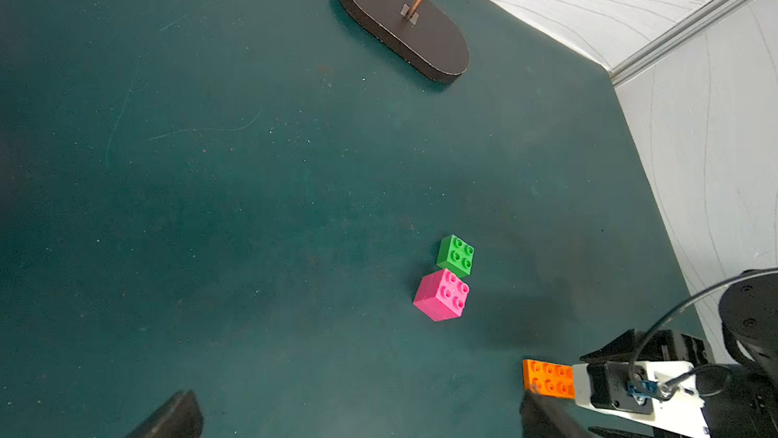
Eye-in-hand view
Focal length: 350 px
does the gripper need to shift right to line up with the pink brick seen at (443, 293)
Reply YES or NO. YES
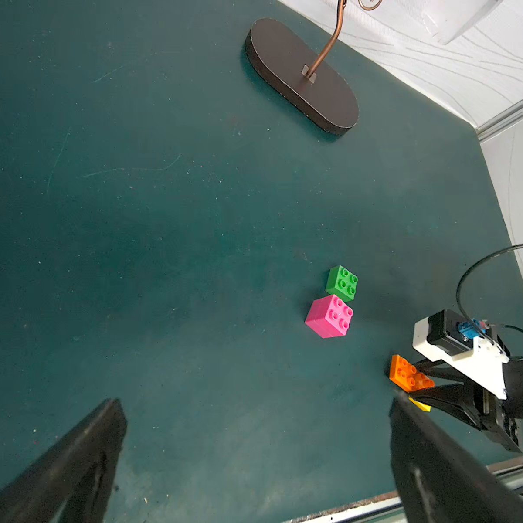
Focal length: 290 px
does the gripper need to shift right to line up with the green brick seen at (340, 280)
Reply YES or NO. YES
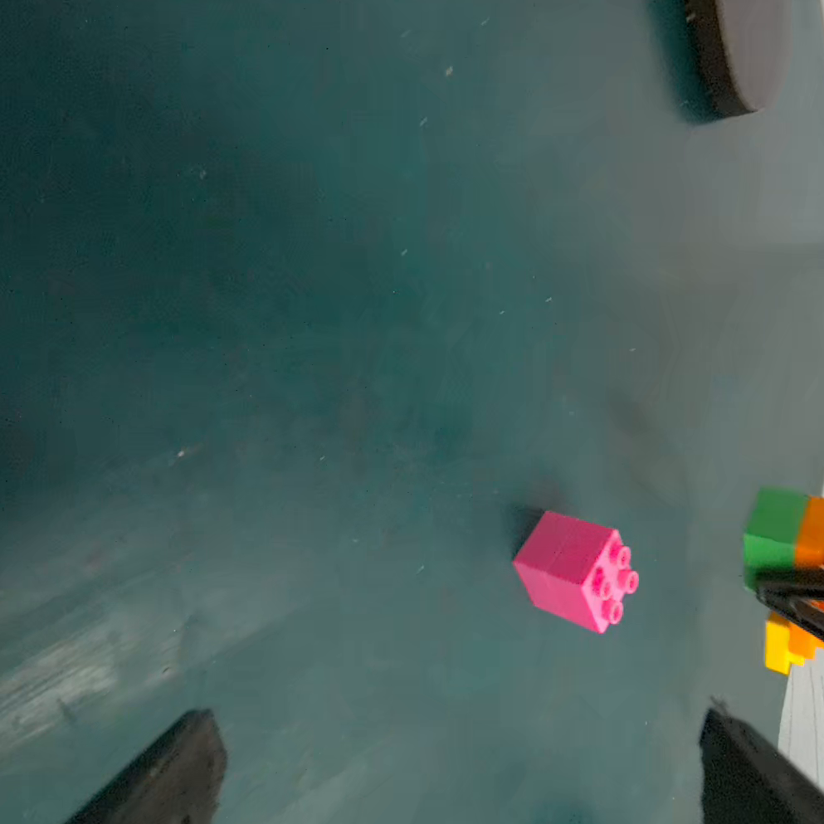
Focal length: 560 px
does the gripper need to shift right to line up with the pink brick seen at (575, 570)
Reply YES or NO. YES
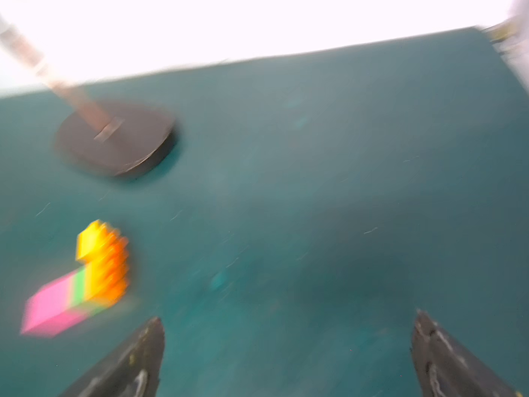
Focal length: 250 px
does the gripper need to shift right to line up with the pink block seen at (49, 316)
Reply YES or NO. NO
